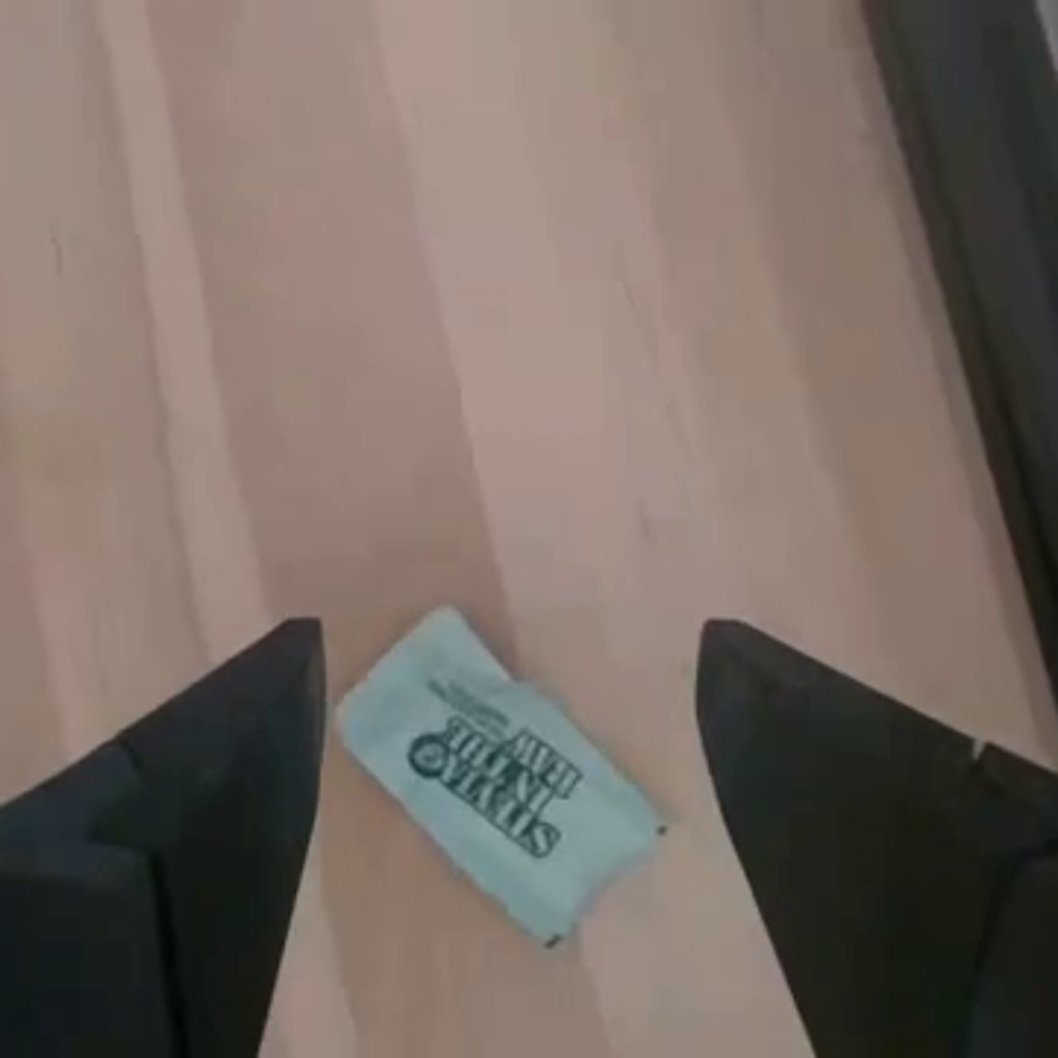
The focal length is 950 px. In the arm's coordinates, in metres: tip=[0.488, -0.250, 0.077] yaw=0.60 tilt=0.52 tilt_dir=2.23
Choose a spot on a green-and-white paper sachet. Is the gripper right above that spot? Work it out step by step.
Green-and-white paper sachet: pixel (462, 739)
Spot straight below the gripper: (479, 689)
Error right in the picture ≈ -0.003 m
Error up in the picture ≈ -0.009 m
Picture right, in the arm's axes = (cos(yaw), sin(yaw)) = (cos(0.60), sin(0.60)) = (0.825, 0.565)
Picture up, in the arm's axes = (-sin(yaw), cos(yaw)) = (-0.565, 0.825)
Move = error right · picture right + error up · picture up = -0.003 · (0.825, 0.565) + (-0.009) · (-0.565, 0.825) = (0.003, -0.009) m
Goal = tip + move = (0.488, -0.250) + (0.003, -0.009) = (0.491, -0.259) m
Distance to move = √(0.003² + (-0.009)²) = 0.009 m
Lined up (within 0.02 m)? 0.009 < 0.02, so yes
